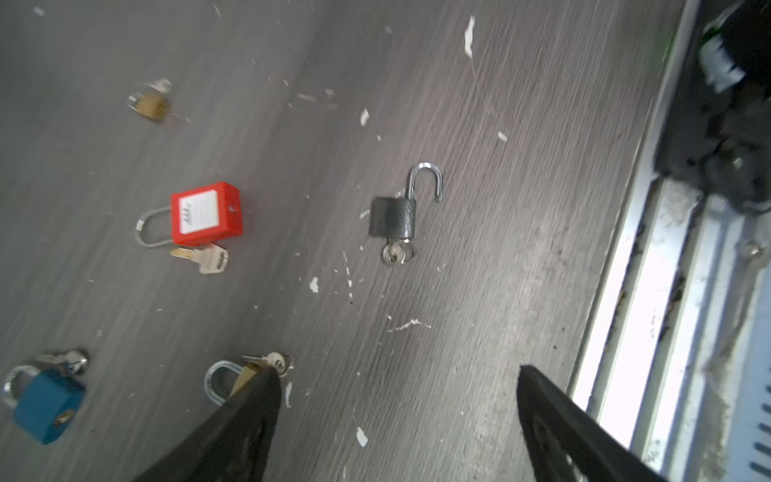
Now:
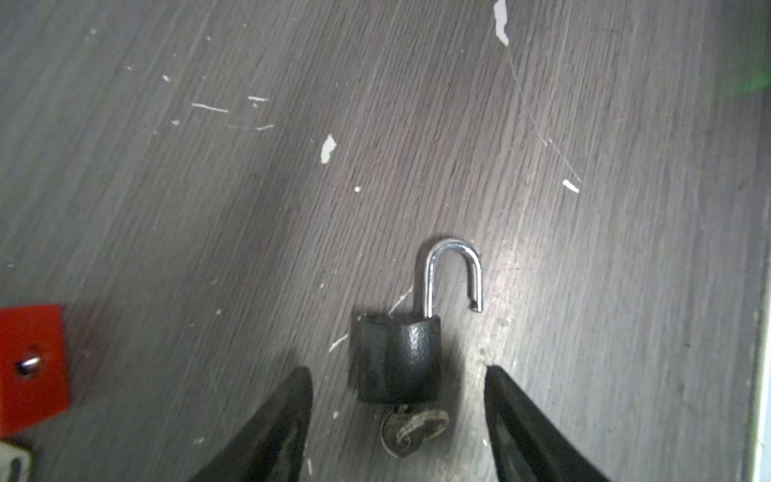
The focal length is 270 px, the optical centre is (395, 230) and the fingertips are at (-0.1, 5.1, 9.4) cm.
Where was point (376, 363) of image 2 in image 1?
[381, 217]
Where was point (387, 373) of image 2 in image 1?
[386, 221]
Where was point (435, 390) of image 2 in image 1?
[412, 234]
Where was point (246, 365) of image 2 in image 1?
[319, 221]
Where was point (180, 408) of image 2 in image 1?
[289, 239]
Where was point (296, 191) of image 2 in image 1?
[347, 139]
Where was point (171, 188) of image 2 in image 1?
[287, 137]
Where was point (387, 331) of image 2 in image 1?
[388, 202]
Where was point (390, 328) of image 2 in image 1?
[389, 201]
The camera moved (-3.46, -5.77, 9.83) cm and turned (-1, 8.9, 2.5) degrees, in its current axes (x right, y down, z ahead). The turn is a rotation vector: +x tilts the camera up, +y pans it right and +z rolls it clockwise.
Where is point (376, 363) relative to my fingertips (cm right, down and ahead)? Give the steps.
Match in image 1: (381, 217)
Lens distortion: small
With the camera's turn undone = (381, 217) rotated by (1, -8.9, -2.5) degrees = (338, 214)
Parallax in y = 214 - 363 = -149 px
Pixels from centre = 214 - 230 = -16 px
Depth = (focal length · move down - pixels from centre · move ahead) / parallax = (270 · (-5.77) - (-16) · 9.83) / (-149) = (-1557.9 - (-157.28)) / (-149) = -1400.62 / (-149) = 9.4 cm
Right of the camera ≈ -0.7 cm
Down from the camera ≈ 4.4 cm
From the fingertips = (right, down, depth) - fingertips = (-0.7, 4.4, 9.4) - (-0.1, 5.1, 9.4) = (-0.6, -0.7, 0.0) cm
Would the fingertips close on that exact spot? yes
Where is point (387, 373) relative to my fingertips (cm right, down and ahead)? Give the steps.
Match in image 1: (386, 221)
Lens distortion: small
With the camera's turn undone = (386, 221) rotated by (1, -8.9, -2.5) degrees = (343, 217)
Parallax in y = 217 - 373 = -156 px
Pixels from centre = 217 - 230 = -13 px
Depth = (focal length · move down - pixels from centre · move ahead) / parallax = (270 · (-5.77) - (-13) · 9.83) / (-156) = (-1557.9 - (-127.79)) / (-156) = -1430.11 / (-156) = 9.2 cm
Right of the camera ≈ -0.3 cm
Down from the camera ≈ 4.6 cm
From the fingertips = (right, down, depth) - fingertips = (-0.3, 4.6, 9.2) - (-0.1, 5.1, 9.4) = (-0.2, -0.5, -0.2) cm
Would the fingertips close on that exact spot? yes
